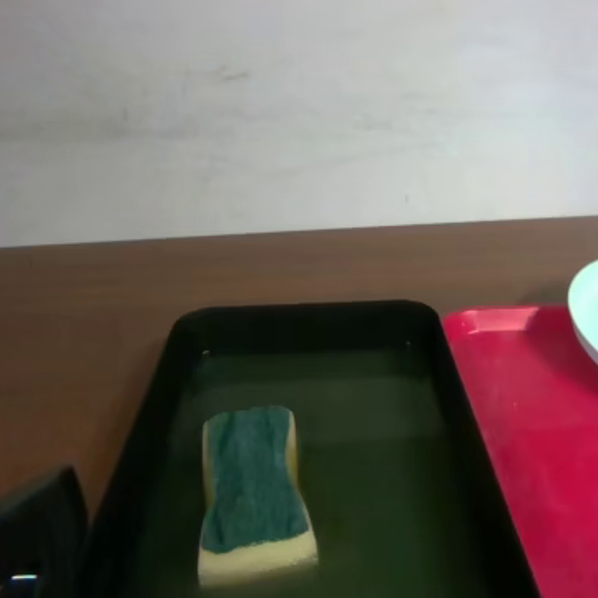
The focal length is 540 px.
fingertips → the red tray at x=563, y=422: 287 mm
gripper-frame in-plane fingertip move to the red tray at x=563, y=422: 134 mm right / 150 mm down
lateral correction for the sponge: left
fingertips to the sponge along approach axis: 99 mm
